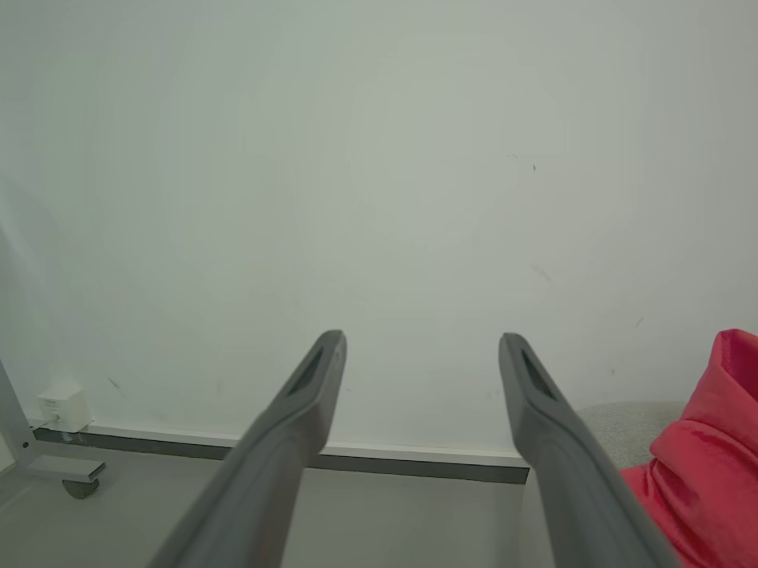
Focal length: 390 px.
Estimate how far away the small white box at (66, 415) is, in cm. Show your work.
Actual span ≈ 11.4 cm
Edges: (57, 384), (72, 432)
Apparent span = √((72 − 57)² + (432 − 384)²) = 50 px
Distance from the camera = focal length × actual span / apparent span = 390 × 11.4 / 50 = 88.9 cm
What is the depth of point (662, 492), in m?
0.290
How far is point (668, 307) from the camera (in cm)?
61.7
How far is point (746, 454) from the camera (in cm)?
26.0
